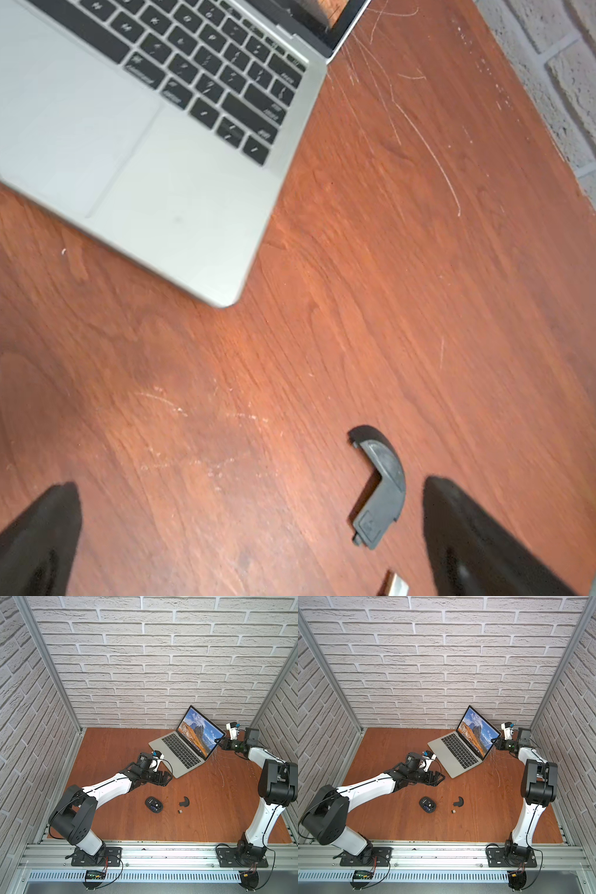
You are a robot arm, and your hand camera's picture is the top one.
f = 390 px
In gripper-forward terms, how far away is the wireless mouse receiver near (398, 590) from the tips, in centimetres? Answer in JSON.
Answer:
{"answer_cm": 5.9}
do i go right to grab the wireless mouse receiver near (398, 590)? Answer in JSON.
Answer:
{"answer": true}
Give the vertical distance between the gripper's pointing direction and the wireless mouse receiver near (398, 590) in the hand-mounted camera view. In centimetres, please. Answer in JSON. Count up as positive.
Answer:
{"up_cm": -16.4}
